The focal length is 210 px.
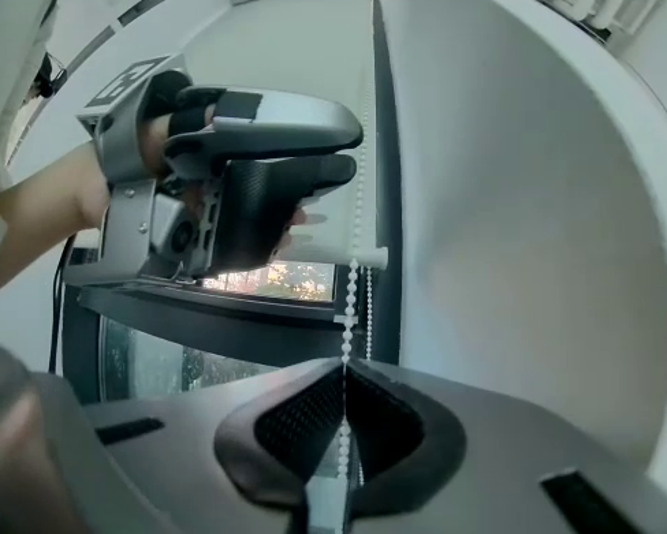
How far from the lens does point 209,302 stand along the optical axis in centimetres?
29.6

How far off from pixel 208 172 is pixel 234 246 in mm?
48

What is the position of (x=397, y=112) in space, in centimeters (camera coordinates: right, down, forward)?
(10.3, -25.7, 28.4)

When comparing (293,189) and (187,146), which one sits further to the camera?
(293,189)

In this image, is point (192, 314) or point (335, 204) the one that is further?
point (192, 314)

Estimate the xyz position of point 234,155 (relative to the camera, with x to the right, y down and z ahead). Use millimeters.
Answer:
(-51, -56, 92)

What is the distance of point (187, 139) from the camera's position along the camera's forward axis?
8.1cm

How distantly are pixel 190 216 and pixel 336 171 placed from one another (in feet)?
0.326

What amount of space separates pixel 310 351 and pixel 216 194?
0.753 ft

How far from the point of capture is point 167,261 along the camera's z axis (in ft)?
0.321

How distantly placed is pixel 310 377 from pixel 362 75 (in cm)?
45.2

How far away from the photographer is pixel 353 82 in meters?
0.288

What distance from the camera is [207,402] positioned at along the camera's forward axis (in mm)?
58

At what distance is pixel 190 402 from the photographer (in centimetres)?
5.6

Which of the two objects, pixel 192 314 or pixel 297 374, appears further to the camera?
pixel 192 314

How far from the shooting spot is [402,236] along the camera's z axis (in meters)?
0.244

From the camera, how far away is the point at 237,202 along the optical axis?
0.123m
